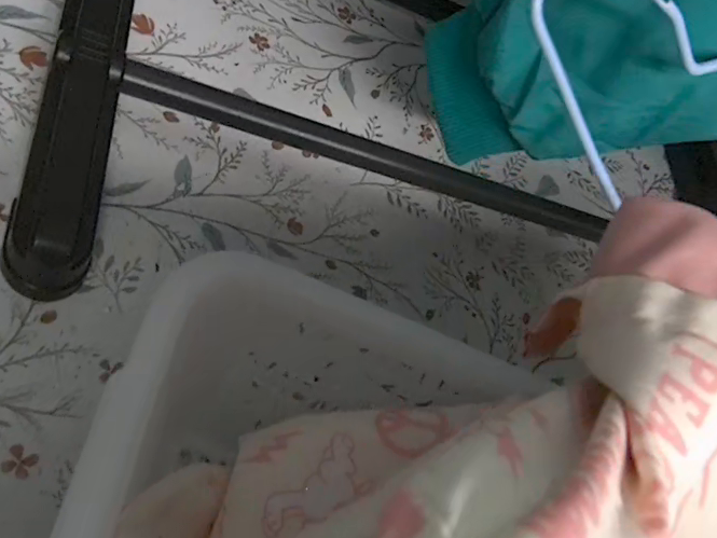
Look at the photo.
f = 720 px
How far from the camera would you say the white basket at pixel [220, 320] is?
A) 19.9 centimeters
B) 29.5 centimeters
B
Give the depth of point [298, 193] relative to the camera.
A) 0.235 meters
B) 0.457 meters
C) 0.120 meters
B
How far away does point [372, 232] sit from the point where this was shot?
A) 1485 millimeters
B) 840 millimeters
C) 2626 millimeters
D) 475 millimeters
D
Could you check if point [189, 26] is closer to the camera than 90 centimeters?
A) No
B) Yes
B
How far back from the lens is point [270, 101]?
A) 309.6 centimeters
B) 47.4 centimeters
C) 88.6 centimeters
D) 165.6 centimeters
B
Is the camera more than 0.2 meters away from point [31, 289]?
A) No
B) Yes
B
